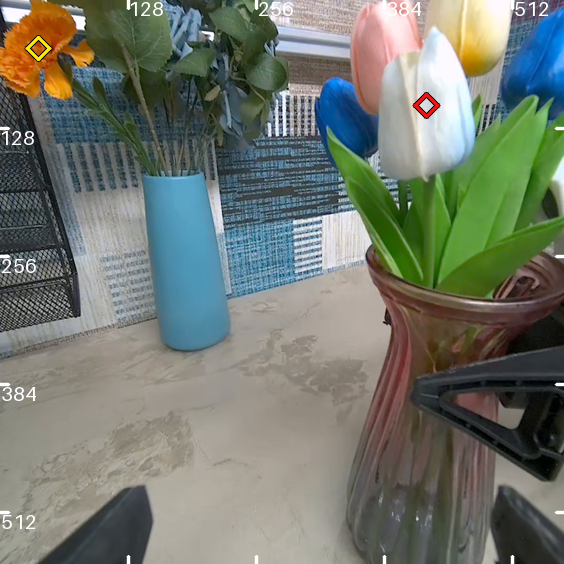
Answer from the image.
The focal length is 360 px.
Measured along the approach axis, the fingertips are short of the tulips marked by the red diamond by 2.8 inches.
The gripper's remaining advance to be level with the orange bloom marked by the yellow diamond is 11.1 inches.
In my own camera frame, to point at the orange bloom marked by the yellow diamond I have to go up.
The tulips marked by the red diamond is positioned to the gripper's right.
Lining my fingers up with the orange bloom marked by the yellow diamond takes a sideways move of 8.6 inches to the left.
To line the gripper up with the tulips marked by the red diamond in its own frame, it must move 3.5 inches up.
